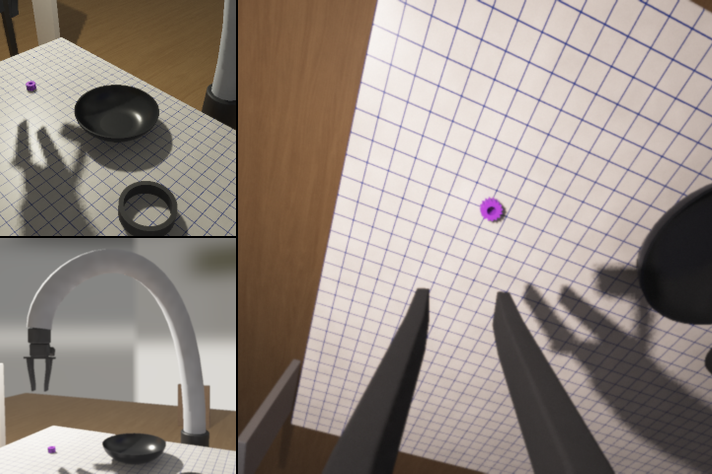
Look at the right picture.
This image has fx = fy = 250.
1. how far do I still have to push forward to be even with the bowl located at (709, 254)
0.165 meters
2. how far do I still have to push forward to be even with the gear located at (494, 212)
0.166 meters
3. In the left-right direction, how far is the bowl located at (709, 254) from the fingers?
0.288 meters right
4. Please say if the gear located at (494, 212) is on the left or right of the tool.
right
